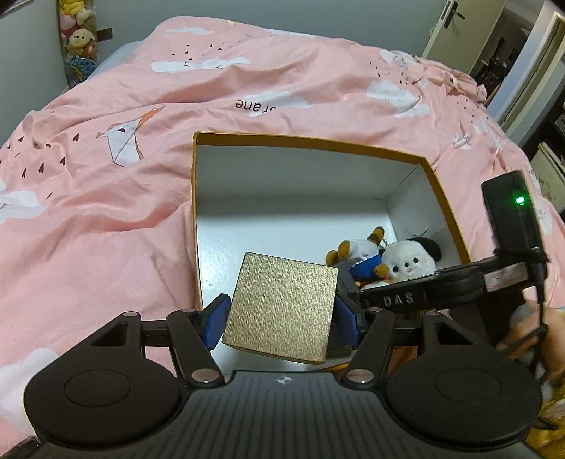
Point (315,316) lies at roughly 13.4cm from the camera.
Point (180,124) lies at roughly 35.9cm from the camera.
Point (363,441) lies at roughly 3.9cm from the camera.
